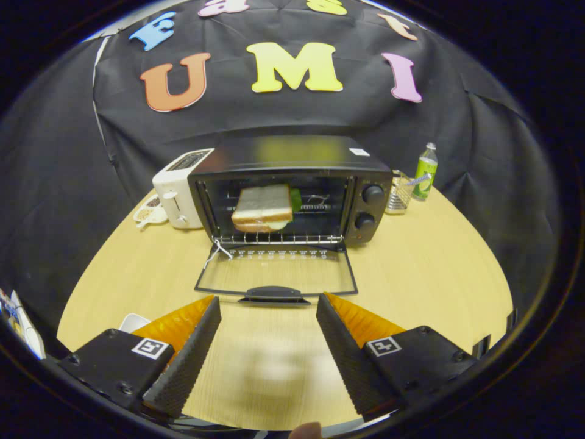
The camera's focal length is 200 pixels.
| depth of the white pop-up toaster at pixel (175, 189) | 361 millimetres. |
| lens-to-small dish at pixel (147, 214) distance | 473 millimetres. |
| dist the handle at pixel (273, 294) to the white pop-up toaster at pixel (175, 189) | 308 millimetres. |
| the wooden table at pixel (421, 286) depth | 300 millimetres. |
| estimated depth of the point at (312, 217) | 431 millimetres. |
